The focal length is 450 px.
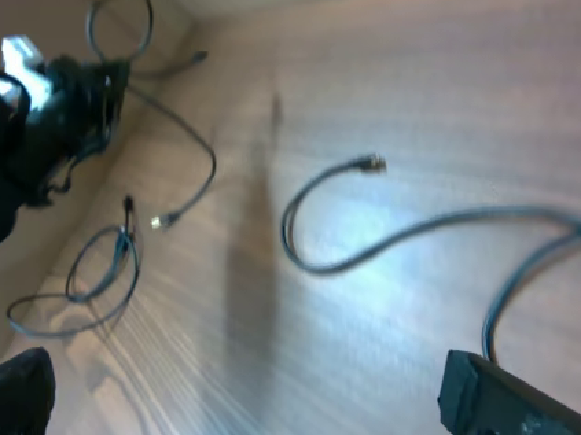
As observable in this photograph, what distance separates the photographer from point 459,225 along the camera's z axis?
0.390 m

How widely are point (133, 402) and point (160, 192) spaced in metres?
0.314

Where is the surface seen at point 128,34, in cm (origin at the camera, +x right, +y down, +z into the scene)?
(-30.8, -34.7, 81.3)

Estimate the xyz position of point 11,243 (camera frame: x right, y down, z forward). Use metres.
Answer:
(-0.503, 0.047, 0.762)

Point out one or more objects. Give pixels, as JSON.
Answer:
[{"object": "loose cable", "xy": [335, 272]}]

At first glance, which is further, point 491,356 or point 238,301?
point 238,301

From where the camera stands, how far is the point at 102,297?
675 mm

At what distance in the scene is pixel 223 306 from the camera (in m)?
0.511

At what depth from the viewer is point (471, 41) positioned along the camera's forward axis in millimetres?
462

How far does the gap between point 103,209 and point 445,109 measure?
61.0 cm

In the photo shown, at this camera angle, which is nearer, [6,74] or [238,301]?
[6,74]

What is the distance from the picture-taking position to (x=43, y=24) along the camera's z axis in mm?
717

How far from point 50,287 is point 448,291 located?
71.6 centimetres

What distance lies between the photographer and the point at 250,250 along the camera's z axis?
52.4cm

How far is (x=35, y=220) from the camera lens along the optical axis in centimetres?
78.0

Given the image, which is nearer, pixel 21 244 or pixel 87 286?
pixel 87 286

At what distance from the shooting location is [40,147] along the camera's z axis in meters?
0.381

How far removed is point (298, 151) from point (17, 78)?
12.27 inches
